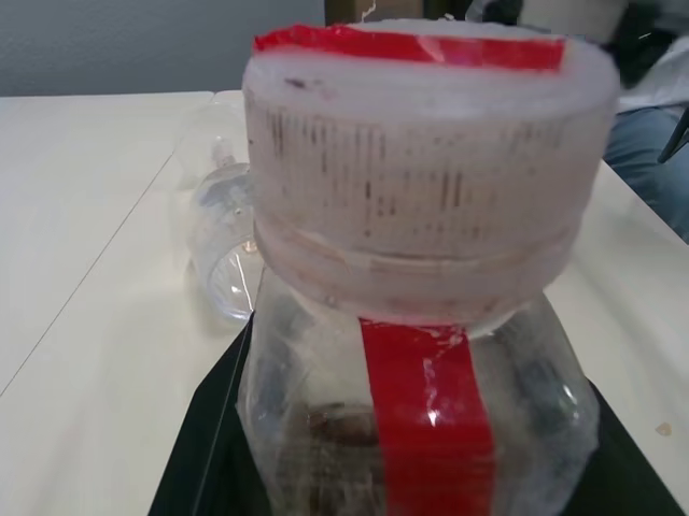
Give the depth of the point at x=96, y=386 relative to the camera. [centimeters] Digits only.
21.2
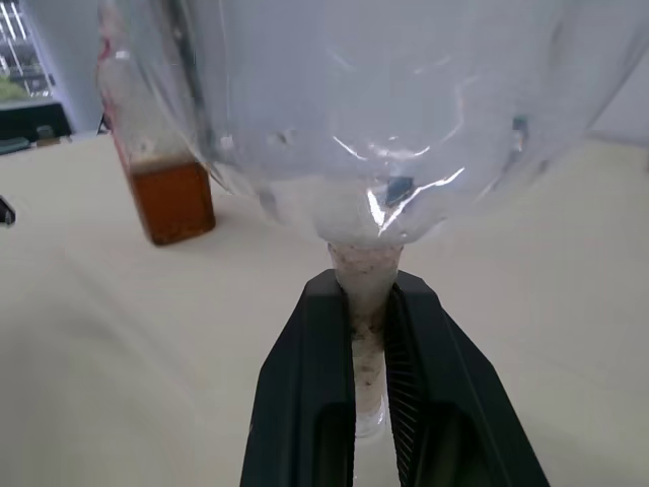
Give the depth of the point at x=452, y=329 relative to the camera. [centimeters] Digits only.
7.1
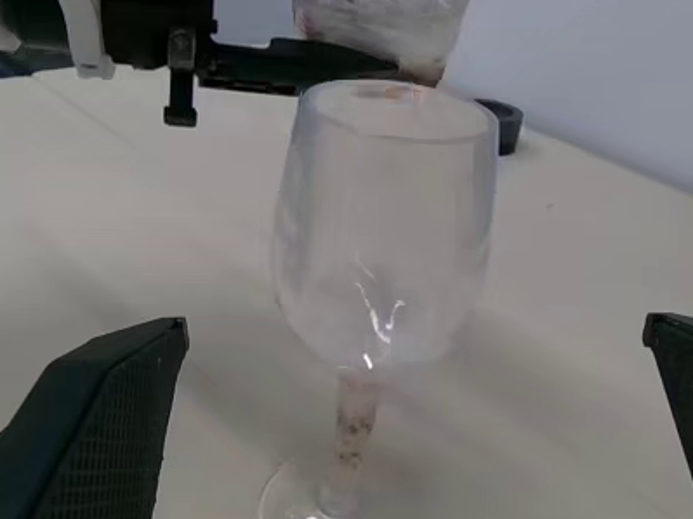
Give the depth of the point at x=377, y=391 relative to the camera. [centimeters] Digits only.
23.7
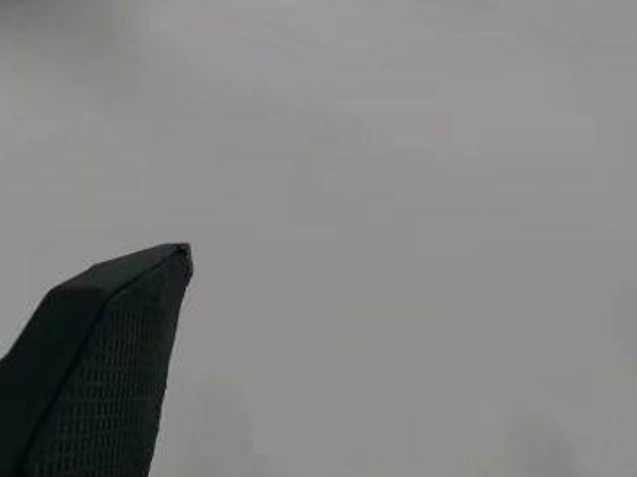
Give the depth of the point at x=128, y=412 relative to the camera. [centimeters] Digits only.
7.9
